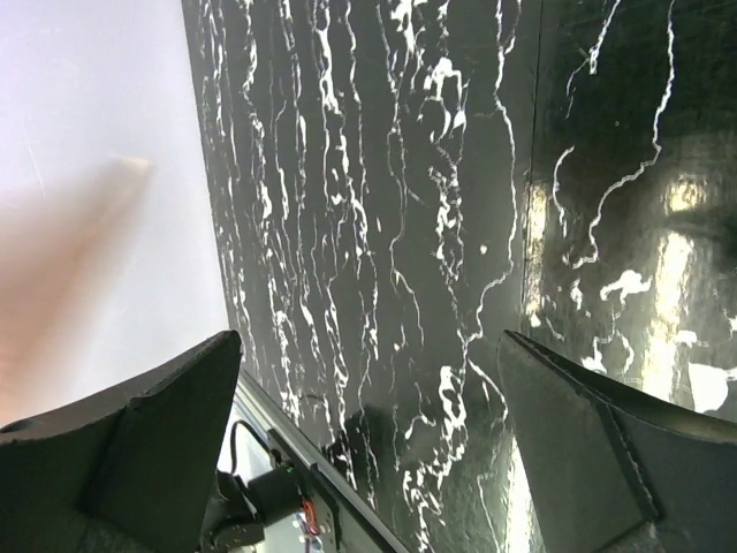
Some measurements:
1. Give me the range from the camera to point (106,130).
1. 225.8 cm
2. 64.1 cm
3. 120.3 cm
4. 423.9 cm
2
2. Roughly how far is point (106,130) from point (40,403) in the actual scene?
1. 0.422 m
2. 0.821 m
1
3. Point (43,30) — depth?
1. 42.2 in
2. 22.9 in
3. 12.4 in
2
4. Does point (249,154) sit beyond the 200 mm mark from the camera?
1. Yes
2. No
1
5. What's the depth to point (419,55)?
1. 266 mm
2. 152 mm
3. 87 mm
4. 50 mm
1
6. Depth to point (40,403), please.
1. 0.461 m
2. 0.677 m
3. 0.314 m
2
